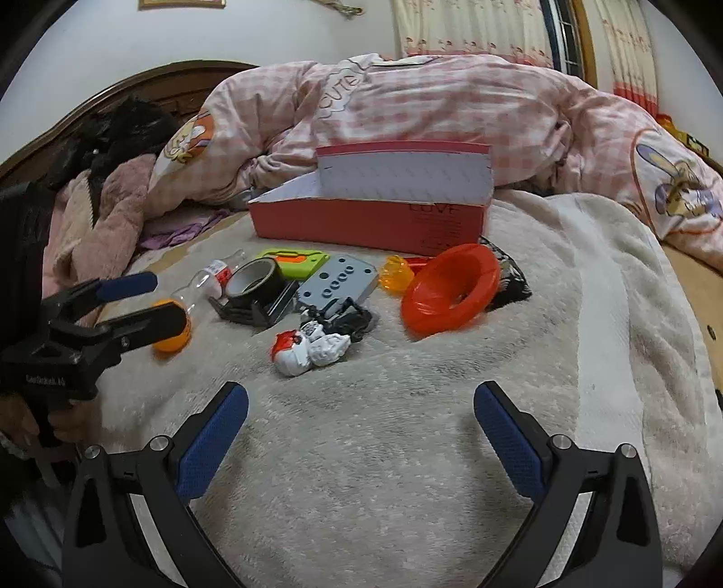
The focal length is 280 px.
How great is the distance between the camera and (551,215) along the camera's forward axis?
0.278 metres

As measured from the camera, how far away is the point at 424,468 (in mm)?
100

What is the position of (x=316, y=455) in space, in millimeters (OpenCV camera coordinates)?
(-20, 66, 108)

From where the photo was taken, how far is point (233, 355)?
0.159 m

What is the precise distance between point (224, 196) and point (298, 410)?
0.545 m

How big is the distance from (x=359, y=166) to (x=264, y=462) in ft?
1.318

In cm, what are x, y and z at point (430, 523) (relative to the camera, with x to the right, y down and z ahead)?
(2.6, 8.4, 8.0)

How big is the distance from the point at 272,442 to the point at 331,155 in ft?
1.347

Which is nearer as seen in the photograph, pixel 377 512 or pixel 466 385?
pixel 377 512

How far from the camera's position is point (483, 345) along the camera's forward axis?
0.459 feet

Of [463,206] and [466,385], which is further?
[463,206]

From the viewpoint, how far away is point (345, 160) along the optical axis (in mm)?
392

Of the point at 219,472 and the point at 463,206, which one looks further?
the point at 463,206

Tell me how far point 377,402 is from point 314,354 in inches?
1.67

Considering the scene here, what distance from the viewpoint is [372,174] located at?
0.389 m

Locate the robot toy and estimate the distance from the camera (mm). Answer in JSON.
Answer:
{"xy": [308, 348], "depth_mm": 145}

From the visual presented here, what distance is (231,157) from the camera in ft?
1.477

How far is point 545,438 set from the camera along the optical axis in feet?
0.210
